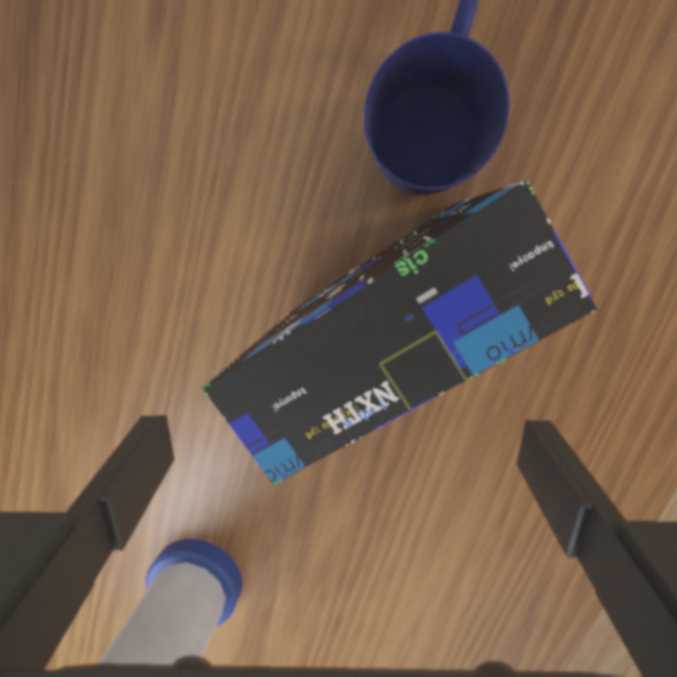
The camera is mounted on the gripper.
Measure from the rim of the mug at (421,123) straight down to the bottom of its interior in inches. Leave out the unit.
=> 3.0
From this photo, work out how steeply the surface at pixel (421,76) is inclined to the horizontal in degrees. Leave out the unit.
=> 88
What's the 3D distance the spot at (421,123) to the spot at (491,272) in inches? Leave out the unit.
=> 7.6
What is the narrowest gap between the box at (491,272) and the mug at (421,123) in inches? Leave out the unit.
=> 0.4
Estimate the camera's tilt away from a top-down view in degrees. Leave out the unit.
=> 17
